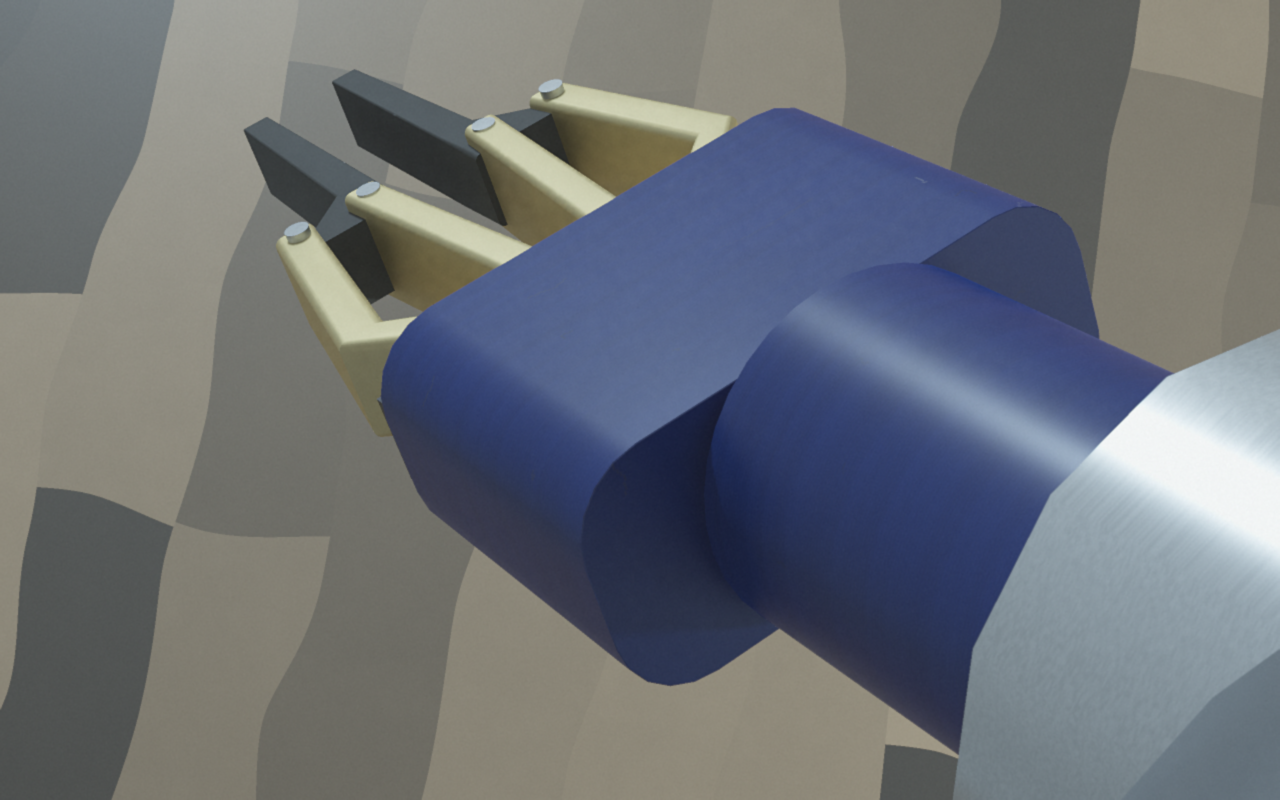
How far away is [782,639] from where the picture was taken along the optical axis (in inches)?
32.83

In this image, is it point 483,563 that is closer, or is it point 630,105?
point 630,105

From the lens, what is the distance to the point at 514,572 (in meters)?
0.35

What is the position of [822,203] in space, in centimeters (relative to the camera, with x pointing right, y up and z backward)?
(2.7, 2.9, -35.9)

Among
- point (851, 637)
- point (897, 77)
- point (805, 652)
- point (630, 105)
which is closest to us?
point (851, 637)

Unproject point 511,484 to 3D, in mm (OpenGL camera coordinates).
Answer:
(-18, -12, -336)

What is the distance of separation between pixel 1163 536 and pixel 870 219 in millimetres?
114

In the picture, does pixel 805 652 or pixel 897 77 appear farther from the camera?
pixel 897 77

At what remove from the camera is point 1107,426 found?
0.28 meters

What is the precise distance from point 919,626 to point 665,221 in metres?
0.10

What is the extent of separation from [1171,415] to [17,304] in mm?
672

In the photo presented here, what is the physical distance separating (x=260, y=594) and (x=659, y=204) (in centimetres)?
49.2

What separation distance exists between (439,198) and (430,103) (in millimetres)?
420

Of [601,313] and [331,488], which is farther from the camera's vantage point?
[331,488]

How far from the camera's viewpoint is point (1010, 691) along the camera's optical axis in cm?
25.5

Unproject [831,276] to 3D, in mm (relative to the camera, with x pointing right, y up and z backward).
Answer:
(27, 17, -341)

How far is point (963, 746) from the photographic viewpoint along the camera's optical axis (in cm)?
26.2

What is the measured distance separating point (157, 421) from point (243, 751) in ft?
0.40

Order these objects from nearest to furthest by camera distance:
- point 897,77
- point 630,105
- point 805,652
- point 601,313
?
point 601,313 → point 630,105 → point 805,652 → point 897,77

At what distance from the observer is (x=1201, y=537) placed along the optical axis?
0.798ft

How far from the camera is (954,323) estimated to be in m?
0.31

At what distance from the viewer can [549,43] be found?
898mm

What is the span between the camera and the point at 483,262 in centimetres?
39.7
